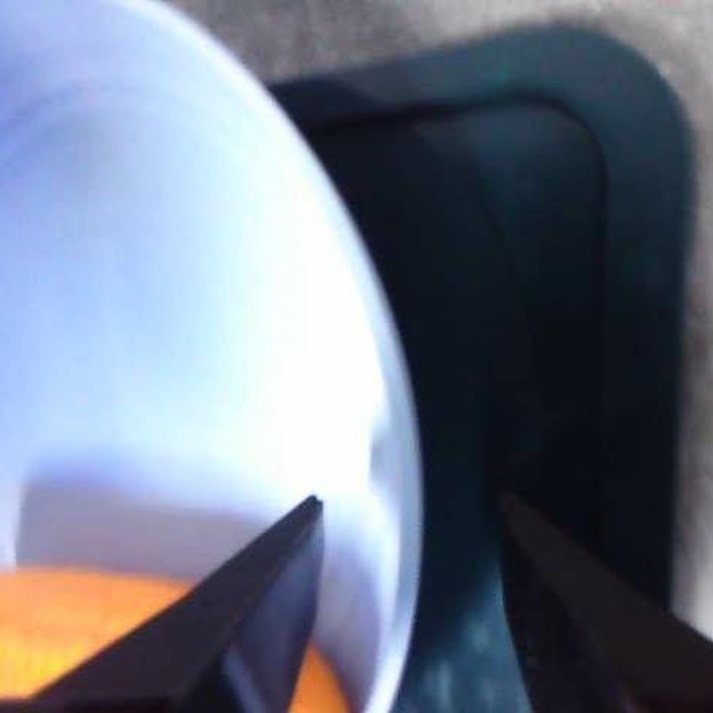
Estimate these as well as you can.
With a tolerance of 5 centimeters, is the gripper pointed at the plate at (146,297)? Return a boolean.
false
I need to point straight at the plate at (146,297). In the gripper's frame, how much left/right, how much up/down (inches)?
left: 2.4, then up: 1.2
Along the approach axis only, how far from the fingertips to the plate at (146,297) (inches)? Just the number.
1.6
